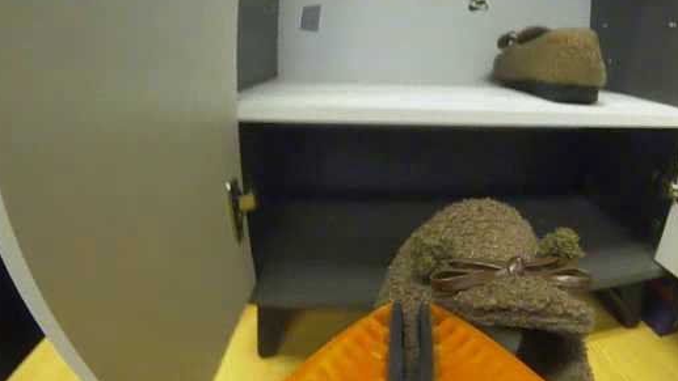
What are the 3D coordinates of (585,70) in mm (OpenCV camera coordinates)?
(225, -121, 320)

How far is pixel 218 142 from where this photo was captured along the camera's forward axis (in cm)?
29.1

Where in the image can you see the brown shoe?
(496, 266)

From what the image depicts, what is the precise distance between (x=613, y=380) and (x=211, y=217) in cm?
43.6

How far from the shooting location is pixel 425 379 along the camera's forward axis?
0.324 ft

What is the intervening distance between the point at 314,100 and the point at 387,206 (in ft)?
0.786

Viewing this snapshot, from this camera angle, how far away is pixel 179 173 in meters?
0.230

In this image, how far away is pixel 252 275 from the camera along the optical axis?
378mm

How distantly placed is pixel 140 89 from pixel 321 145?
405 mm

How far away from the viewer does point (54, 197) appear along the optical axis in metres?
0.123

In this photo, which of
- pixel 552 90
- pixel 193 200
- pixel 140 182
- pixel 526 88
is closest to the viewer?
pixel 140 182

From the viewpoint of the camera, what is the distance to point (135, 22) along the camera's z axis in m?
0.160

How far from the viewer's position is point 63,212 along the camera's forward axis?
0.128 meters

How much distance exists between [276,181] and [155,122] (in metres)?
0.401

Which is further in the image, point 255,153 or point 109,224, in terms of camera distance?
point 255,153

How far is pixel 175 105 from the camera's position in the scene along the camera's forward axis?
0.713 ft

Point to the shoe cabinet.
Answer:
(437, 102)

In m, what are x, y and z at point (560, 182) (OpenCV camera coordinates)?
(0.341, -0.005, 0.585)
